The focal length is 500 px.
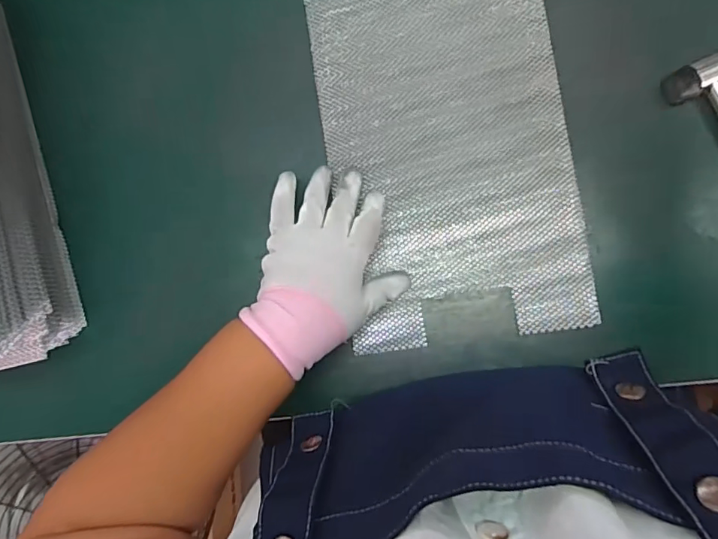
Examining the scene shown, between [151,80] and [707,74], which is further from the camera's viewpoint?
[151,80]

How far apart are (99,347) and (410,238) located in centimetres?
29.9

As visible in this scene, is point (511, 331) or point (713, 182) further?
point (713, 182)

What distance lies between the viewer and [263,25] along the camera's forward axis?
0.47 m

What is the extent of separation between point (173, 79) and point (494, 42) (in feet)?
0.93

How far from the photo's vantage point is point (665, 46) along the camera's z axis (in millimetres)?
475

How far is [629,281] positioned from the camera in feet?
1.63

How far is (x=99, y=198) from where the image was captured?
1.483 feet

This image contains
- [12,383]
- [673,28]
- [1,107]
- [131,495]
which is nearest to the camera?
[131,495]

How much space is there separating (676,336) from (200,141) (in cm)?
47.1

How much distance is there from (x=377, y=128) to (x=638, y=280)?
29.4 cm

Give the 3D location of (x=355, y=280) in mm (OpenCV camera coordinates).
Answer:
(-3, 9, 389)

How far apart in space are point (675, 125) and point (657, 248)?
0.374 feet

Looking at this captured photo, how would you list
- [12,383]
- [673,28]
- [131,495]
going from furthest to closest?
[673,28]
[12,383]
[131,495]

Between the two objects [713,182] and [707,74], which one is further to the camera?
[713,182]

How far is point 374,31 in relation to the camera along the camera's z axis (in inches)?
17.38

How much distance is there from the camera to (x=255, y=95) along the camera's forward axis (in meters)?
0.47

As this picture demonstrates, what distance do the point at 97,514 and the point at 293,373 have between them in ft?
0.49

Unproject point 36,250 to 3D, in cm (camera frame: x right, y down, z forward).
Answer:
(-28.0, -1.6, 41.8)

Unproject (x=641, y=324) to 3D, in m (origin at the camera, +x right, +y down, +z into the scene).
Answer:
(0.268, 0.053, 0.483)

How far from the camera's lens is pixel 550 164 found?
41.9cm

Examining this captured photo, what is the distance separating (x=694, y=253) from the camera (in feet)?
1.53

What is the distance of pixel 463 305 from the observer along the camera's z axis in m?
0.42
